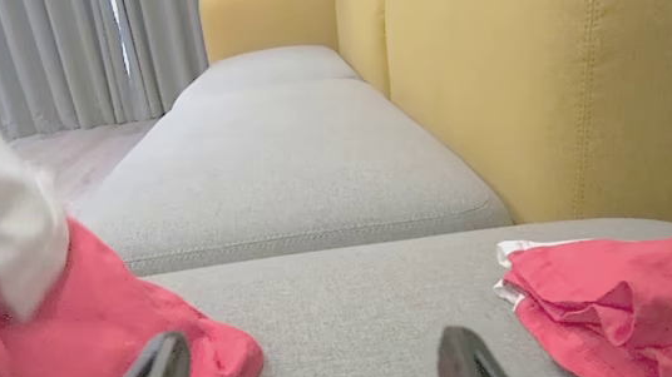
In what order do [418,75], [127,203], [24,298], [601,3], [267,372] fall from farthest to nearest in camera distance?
[418,75]
[127,203]
[601,3]
[267,372]
[24,298]

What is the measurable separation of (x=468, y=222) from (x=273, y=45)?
2308 mm

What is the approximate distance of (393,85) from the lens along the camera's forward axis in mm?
1645

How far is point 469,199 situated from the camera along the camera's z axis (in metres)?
0.717

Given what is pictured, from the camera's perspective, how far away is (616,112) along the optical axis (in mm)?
625

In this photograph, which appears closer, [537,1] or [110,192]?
[537,1]

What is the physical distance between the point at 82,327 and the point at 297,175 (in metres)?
0.511

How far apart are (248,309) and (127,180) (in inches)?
20.95

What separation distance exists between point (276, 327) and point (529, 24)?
48.2cm

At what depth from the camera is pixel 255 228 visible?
67.6cm

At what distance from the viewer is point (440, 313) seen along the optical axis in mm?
373

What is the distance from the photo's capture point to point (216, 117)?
1.243 m

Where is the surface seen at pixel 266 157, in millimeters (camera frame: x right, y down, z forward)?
(-95, -41, 857)

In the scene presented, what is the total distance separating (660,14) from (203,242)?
0.486m

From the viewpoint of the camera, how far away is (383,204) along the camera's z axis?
69.6cm

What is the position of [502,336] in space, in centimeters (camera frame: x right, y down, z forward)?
(9.3, 8.3, 34.2)

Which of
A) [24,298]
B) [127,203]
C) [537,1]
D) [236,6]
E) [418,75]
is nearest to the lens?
[24,298]

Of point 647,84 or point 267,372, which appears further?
point 647,84

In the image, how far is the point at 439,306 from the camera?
1.249 ft

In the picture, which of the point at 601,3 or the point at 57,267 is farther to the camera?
the point at 601,3

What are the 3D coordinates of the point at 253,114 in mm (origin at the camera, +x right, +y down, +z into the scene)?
(-155, -134, 1188)

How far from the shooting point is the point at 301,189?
2.416ft

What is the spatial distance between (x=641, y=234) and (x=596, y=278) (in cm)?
20.8
